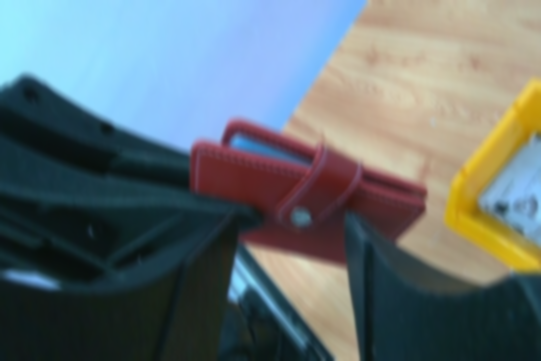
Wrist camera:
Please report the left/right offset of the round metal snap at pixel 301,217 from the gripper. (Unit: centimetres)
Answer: right 0.5 cm
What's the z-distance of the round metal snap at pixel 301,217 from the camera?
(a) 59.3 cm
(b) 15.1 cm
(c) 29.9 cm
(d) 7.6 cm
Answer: b
